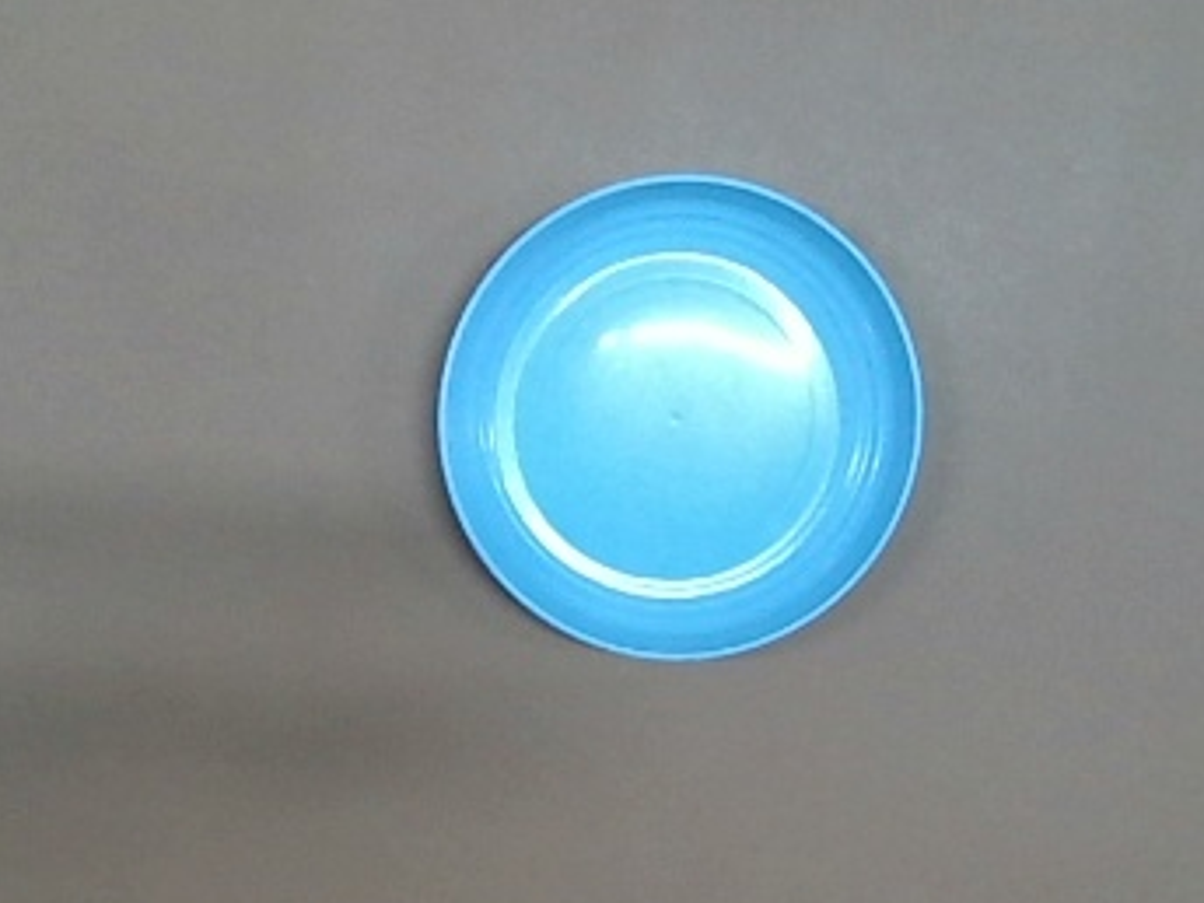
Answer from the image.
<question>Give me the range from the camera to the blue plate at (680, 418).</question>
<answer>roughly 57.1 centimeters</answer>
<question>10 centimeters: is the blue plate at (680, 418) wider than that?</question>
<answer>yes</answer>
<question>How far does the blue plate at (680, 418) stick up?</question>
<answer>roughly 1.9 centimeters</answer>
